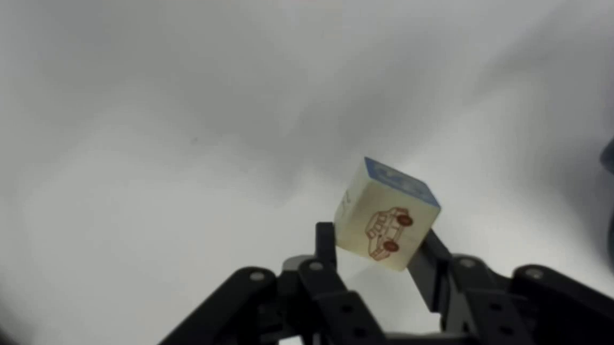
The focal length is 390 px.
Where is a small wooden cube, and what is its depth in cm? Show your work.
Location: (388, 209)
Edge pixels: (343, 196), (425, 235)
Apparent size = sqrt((425 - 343)^2 + (235 - 196)^2) = 91 px
Real size ≈ 3.6 cm
Distance from the camera = focal length * real size / apparent size = 390 * 3.6 / 91 = 15.4 cm
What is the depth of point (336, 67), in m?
0.17
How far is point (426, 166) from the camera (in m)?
0.19
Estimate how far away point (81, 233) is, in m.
0.23
